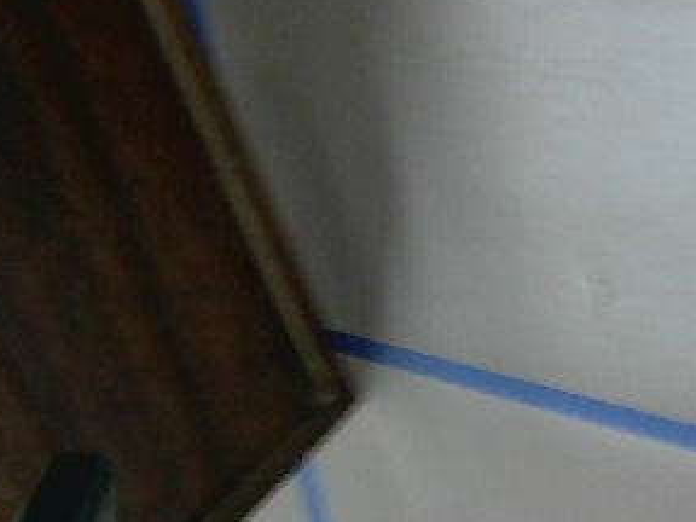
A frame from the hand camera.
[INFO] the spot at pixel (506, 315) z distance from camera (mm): 358
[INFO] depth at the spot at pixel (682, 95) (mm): 284
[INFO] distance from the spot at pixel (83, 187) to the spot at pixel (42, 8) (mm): 53
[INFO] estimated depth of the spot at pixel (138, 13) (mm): 354
